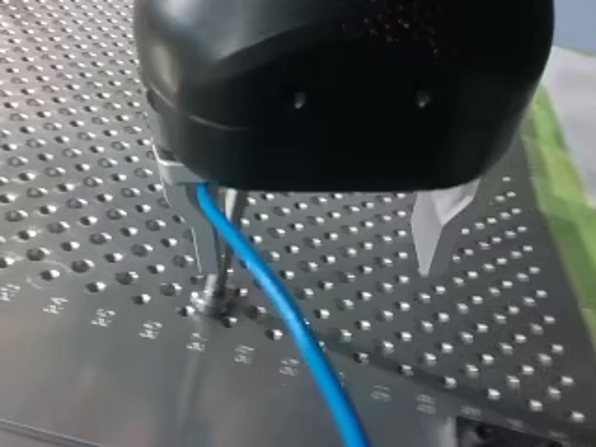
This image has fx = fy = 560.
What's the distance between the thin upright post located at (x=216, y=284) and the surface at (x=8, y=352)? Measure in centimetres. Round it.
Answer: 8
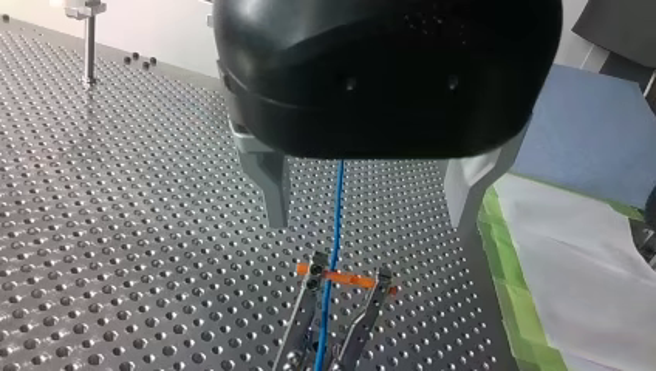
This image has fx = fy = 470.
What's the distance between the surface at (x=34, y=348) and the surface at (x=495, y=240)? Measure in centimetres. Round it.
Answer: 48
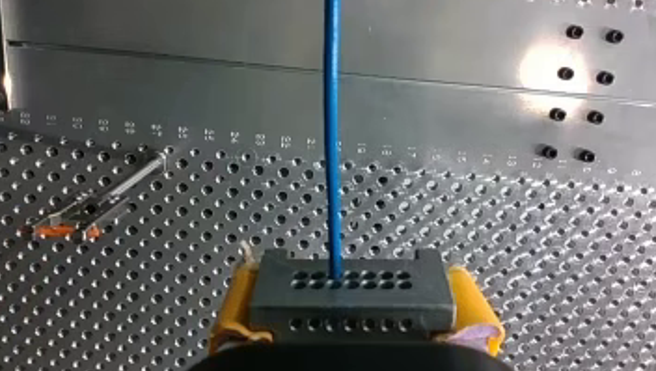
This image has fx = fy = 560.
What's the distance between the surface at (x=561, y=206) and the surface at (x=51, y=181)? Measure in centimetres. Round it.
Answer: 41
